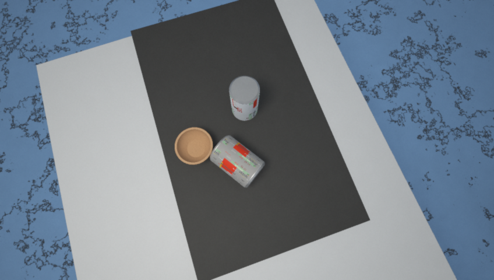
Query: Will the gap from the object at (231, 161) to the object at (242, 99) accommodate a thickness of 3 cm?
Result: Yes
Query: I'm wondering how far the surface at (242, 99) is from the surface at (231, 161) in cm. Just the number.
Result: 14
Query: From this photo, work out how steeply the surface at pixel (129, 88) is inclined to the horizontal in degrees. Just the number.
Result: 0
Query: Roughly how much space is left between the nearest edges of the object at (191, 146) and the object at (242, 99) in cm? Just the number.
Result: 8
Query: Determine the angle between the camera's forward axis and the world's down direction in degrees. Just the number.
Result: 14
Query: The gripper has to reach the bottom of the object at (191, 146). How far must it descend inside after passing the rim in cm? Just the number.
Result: 3
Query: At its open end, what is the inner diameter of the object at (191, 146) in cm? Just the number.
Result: 8
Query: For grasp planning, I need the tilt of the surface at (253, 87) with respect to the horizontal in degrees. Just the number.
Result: 0
